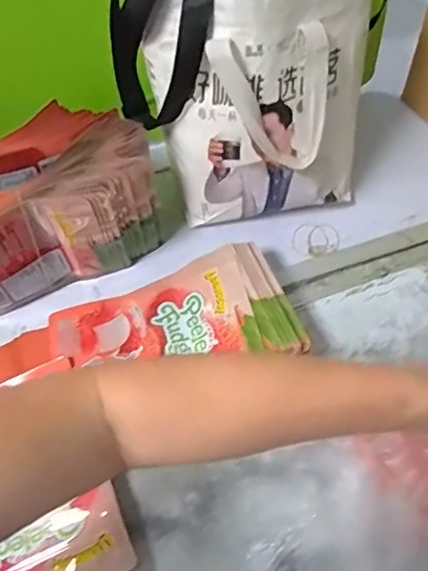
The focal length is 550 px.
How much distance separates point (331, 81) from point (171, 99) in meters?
0.169

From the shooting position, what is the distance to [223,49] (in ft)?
1.706

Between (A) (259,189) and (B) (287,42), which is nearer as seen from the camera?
(B) (287,42)

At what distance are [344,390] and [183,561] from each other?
273mm

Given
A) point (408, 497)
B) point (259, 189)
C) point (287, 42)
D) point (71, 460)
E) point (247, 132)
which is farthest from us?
point (259, 189)

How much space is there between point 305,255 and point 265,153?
0.145 m

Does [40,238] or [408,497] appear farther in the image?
[40,238]

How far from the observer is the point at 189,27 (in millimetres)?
514

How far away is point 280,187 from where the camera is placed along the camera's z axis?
2.107 feet

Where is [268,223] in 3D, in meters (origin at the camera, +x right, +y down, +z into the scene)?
(0.072, -0.079, 0.707)

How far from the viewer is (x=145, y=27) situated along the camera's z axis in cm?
53.5

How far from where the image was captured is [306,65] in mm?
543

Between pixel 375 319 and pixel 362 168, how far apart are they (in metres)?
0.241

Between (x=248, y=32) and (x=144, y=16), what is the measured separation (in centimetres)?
9.9

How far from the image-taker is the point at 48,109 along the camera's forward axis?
1.998ft

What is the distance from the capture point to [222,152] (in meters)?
0.608

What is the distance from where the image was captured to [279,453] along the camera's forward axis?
534 mm

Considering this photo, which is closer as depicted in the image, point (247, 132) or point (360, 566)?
point (360, 566)

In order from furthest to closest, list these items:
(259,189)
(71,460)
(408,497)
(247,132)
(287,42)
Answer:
(259,189) > (247,132) > (287,42) > (408,497) > (71,460)

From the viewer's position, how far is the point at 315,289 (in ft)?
2.147

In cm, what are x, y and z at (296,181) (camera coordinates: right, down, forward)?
(9.7, -12.1, 63.8)

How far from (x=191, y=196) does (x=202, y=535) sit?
38.1cm

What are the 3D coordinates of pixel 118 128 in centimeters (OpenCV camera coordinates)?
(-9.6, -16.1, 58.9)
